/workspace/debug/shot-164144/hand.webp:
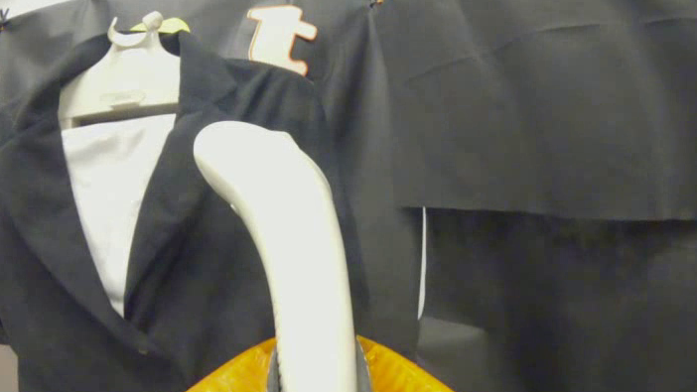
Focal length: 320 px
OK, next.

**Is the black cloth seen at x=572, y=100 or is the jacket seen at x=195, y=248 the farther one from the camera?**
the black cloth

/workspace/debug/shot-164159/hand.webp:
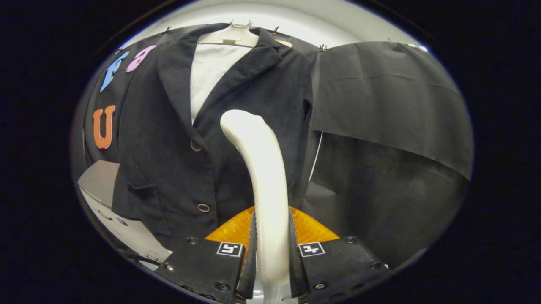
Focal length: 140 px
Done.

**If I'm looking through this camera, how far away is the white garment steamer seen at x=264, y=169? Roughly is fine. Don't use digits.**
twelve centimetres

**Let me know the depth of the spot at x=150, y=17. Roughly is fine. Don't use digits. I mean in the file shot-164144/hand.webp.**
twenty-five centimetres

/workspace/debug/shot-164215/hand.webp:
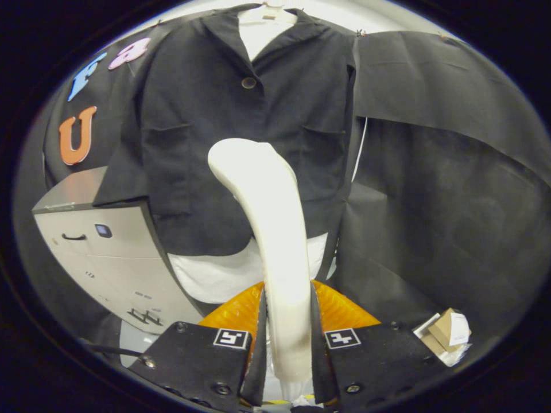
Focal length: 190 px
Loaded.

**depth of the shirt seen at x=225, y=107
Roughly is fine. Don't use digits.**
twenty-three centimetres

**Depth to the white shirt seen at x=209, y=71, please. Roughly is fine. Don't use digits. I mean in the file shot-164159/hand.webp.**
seventeen centimetres

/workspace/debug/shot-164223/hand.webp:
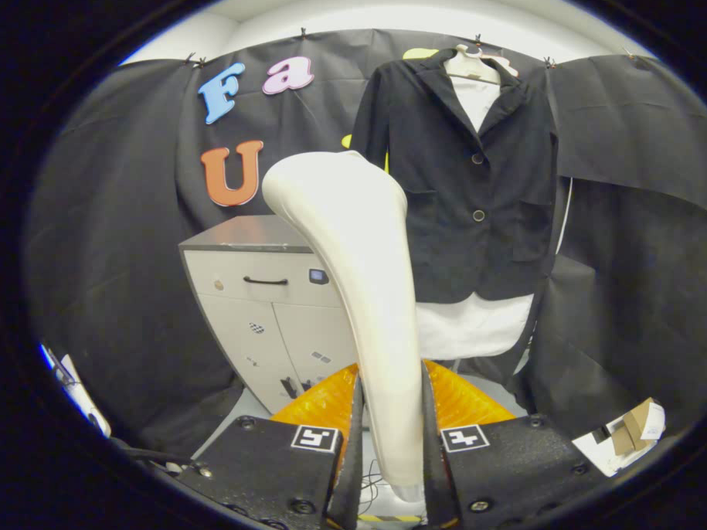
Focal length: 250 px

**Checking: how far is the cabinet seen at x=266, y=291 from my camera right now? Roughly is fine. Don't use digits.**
fifty-four centimetres

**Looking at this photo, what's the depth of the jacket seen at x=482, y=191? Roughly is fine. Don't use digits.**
forty-one centimetres

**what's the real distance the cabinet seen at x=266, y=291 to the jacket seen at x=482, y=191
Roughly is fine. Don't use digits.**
fifty-two centimetres

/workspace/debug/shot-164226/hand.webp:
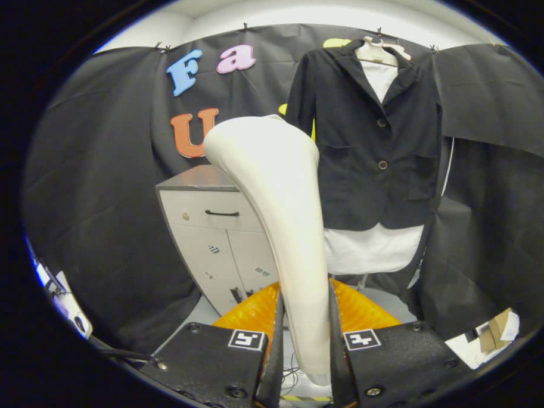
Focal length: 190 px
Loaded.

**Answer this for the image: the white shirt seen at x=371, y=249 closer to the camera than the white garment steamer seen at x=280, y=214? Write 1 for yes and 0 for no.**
0

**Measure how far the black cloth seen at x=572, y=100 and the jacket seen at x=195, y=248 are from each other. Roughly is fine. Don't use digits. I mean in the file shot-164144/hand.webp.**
fifty-eight centimetres

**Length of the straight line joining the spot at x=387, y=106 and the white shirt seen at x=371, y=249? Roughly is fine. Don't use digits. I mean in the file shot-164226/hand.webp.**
forty-seven centimetres

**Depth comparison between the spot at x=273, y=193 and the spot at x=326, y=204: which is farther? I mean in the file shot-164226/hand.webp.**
the spot at x=326, y=204

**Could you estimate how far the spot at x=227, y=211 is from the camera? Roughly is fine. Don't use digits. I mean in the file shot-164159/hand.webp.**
twenty-two centimetres

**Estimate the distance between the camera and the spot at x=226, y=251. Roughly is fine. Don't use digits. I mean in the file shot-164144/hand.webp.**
twenty-six centimetres

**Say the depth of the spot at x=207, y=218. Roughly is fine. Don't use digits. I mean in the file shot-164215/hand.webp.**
twenty-nine centimetres

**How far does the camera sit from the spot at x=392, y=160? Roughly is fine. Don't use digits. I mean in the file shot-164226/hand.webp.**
forty-one centimetres

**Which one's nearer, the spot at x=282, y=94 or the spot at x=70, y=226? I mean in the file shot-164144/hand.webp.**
the spot at x=70, y=226

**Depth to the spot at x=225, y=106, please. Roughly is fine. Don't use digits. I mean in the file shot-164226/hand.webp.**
eighty-one centimetres

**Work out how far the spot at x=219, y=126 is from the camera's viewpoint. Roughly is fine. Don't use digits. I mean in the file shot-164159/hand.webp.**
twenty centimetres

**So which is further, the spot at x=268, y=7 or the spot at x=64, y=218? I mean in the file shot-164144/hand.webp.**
the spot at x=268, y=7

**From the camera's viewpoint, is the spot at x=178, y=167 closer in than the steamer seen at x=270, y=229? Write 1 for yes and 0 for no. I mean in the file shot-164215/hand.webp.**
0

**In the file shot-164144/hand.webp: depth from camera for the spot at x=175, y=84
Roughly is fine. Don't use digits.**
twenty-six centimetres

